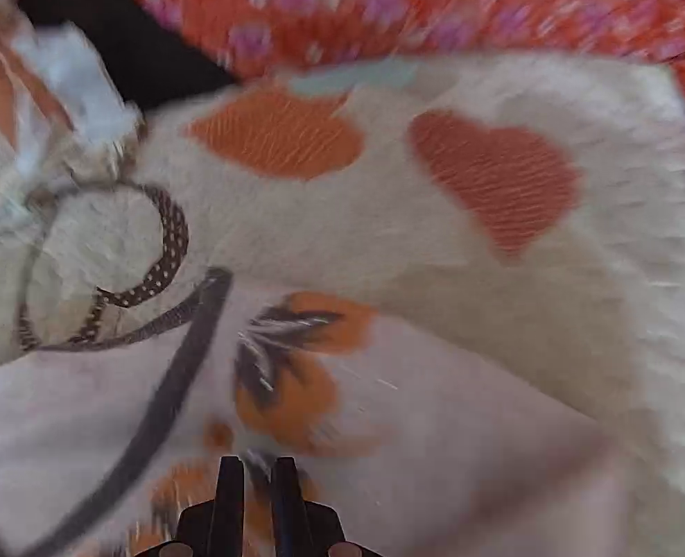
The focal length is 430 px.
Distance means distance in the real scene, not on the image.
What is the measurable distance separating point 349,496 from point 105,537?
8.2cm

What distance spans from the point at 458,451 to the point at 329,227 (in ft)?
0.327

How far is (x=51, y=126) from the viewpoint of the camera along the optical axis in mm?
205

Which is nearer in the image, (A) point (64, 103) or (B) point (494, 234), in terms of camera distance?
(B) point (494, 234)

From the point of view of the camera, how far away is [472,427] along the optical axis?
0.400 feet

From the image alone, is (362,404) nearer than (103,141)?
Yes

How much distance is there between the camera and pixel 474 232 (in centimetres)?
17.1

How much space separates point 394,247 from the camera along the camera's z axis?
0.168m

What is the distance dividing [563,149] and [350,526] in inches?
8.10

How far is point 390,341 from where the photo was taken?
0.135 m

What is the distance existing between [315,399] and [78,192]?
0.181 m

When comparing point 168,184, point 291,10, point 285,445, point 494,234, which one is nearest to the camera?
point 285,445

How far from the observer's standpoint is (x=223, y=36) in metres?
0.258

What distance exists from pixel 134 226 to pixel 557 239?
0.627 feet

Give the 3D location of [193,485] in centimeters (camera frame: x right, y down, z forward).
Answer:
(-4.5, 6.4, 11.5)

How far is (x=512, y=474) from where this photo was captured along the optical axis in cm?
11.3

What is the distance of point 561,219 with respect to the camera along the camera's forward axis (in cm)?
17.4

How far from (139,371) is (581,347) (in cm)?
16.3

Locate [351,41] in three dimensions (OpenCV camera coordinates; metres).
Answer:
(0.015, -0.173, 0.277)

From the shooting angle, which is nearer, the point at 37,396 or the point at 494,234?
the point at 37,396

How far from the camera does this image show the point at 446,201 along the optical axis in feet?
0.592

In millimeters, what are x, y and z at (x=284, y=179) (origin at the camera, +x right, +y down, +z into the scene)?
(-25, -46, 193)

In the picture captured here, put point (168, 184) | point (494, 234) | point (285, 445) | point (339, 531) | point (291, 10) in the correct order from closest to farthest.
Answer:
point (339, 531) < point (285, 445) < point (494, 234) < point (168, 184) < point (291, 10)
